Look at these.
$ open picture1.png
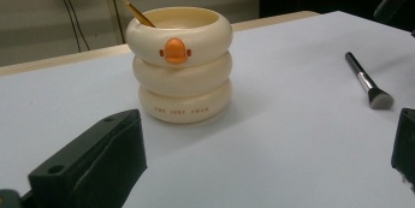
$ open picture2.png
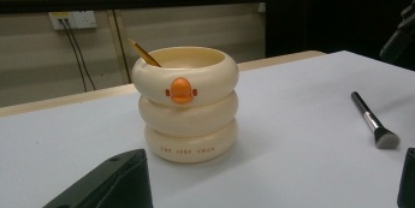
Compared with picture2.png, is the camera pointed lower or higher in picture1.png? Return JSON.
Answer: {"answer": "lower"}
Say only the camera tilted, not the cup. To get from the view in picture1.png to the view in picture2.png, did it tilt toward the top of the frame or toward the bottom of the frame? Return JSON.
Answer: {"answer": "toward the top of the frame"}
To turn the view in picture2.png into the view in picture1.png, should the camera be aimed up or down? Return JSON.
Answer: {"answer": "down"}
